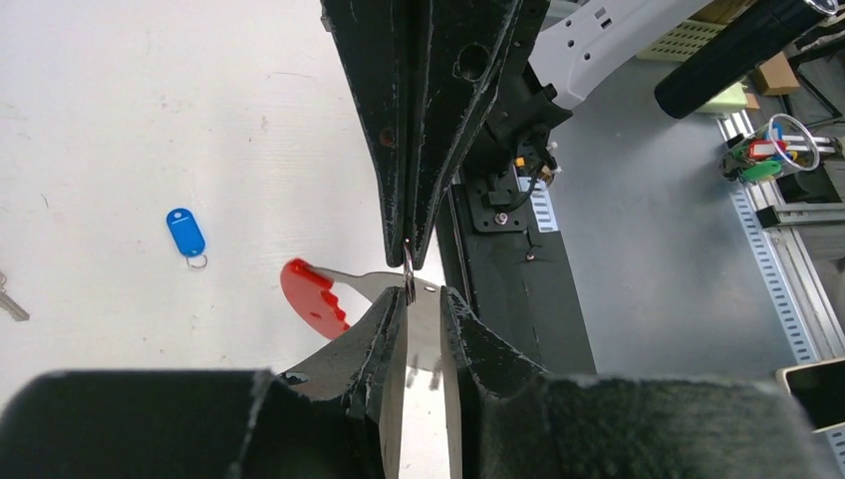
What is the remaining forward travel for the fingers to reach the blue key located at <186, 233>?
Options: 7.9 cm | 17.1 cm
17.1 cm

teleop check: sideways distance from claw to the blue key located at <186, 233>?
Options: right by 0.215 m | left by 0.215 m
left by 0.215 m

